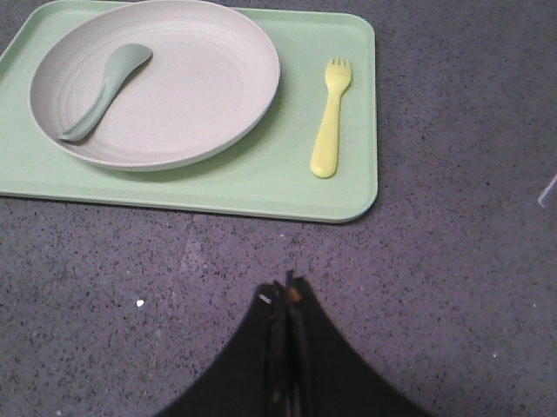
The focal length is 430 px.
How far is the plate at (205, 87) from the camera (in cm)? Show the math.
Real span ≈ 22.0 cm
Opposite edges: (30, 85), (277, 85)
Span in pixels = 277 - 30 = 247 px
Depth = focal length * real span / span in pixels = 430 * 22.0 / 247 = 38.3 cm
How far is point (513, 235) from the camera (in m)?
0.33
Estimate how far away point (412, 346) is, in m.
0.28
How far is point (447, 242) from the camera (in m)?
0.33
